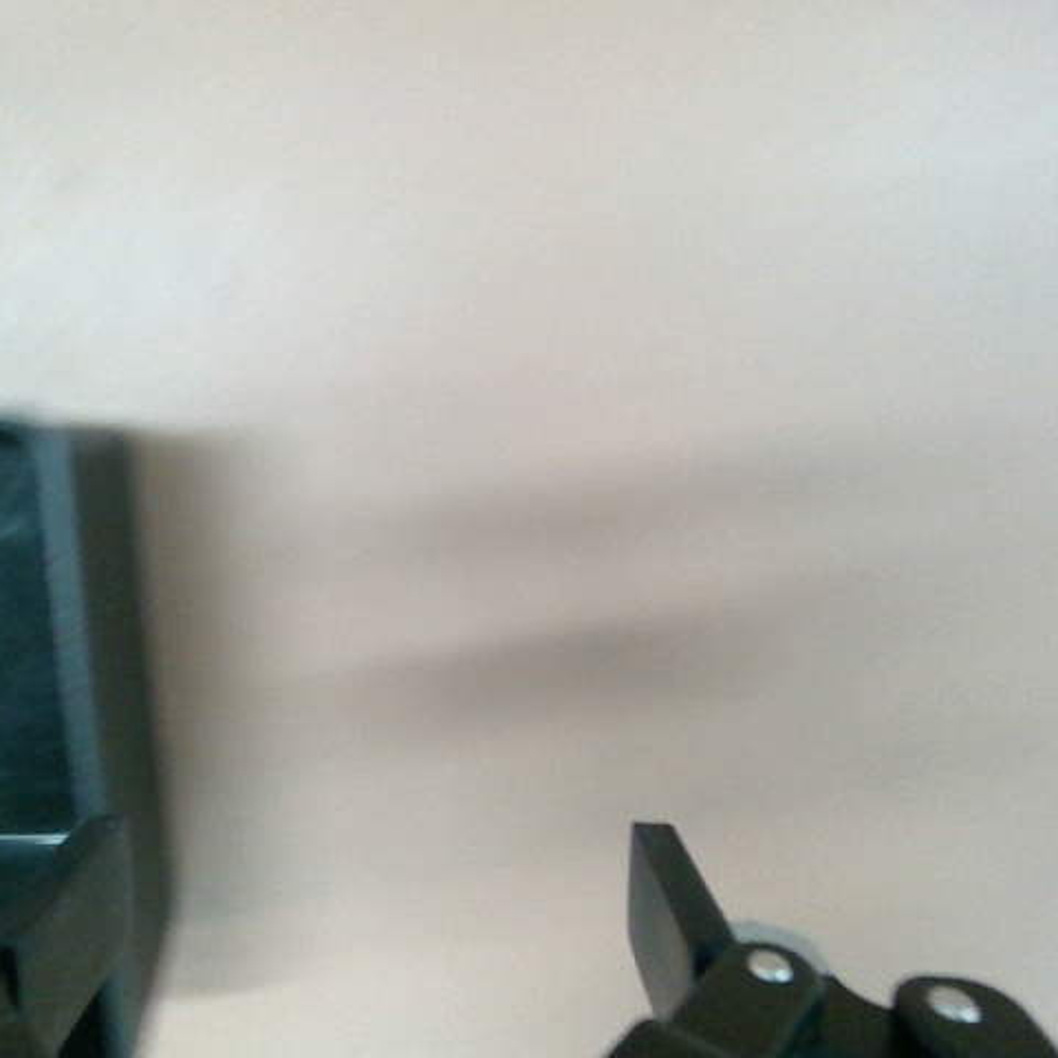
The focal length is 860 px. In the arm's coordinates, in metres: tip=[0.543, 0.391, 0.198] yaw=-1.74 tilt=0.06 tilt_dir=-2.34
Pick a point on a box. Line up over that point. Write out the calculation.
Box: at (100, 638)
Spot straight below the gripper: (391, 610)
Offset right in the picture: about -0.095 m
Offset up in the picture: about 0.009 m (measured in the arm's xy plane; from this camera angle, the point appears below the landing spot)
Picture right, in the arm's axes = (cos(yaw), sin(yaw)) = (cos(-1.74), sin(-1.74)) = (-0.168, -0.986)
Picture up, in the arm's axes = (-sin(yaw), cos(yaw)) = (0.986, -0.168)
Move = offset right * picture right + offset up * picture up = -0.095 * (-0.168, -0.986) + 0.009 * (0.986, -0.168) = (0.025, 0.092) m
New position = tip + move = (0.543, 0.391) + (0.025, 0.092) = (0.568, 0.483) m
Distance to move = sqrt(0.025^2 + 0.092^2) = 0.095 m
Lined up before moving (within 0.02 m)? 0.095 >= 0.02, so no
